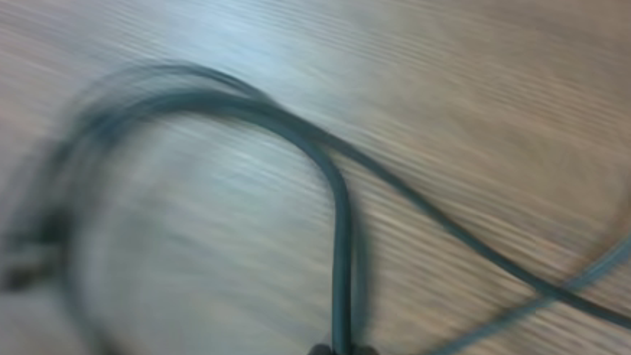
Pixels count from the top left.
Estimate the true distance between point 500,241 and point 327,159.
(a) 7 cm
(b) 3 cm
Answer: a
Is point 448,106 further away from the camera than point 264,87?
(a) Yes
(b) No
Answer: b
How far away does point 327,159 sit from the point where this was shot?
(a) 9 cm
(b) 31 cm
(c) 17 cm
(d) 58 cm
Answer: c
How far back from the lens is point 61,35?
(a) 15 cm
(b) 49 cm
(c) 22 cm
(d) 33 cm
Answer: c
